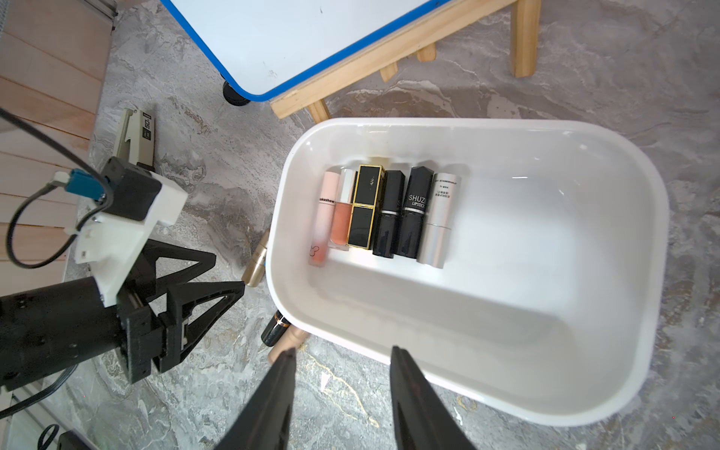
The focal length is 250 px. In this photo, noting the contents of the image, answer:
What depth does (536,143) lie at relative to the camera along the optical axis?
0.17 meters

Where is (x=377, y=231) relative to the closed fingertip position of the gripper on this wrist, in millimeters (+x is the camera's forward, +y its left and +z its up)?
(136, -24, 42)

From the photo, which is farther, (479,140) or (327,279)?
(327,279)

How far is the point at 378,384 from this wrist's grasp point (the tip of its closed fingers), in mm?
176

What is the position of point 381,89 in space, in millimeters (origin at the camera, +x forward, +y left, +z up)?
(270, -39, 133)

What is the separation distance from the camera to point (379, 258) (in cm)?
24.9

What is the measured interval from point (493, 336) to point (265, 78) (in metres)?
0.27

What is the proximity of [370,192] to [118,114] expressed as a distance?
528 millimetres

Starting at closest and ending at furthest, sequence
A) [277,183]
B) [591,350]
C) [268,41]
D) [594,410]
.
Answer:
1. [594,410]
2. [591,350]
3. [268,41]
4. [277,183]

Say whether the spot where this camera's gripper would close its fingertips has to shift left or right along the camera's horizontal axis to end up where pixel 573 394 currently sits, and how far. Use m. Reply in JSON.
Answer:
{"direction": "right", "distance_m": 0.123}

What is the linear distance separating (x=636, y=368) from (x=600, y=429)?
94mm

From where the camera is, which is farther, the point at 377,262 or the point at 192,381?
the point at 192,381

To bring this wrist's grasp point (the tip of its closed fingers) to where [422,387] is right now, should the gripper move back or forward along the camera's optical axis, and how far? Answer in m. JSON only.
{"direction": "back", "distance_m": 0.020}

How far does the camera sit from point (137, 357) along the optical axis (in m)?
0.18

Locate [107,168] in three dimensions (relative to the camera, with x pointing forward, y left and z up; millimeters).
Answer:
(173, 164, 34)

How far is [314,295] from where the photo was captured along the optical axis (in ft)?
0.81

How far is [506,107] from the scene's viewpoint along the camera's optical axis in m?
0.22

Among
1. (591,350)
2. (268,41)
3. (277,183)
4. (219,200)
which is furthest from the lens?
(219,200)

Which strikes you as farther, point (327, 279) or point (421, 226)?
point (327, 279)

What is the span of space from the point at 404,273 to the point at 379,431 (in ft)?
0.46

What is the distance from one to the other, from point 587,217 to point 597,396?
10.9 centimetres

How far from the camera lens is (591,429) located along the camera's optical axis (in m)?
0.18

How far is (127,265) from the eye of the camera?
0.18 meters

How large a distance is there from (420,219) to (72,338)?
26.1cm

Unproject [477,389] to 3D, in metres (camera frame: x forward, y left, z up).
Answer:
(0.156, -0.082, -0.097)

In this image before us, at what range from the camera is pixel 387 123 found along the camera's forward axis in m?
0.19

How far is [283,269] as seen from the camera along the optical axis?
230 millimetres
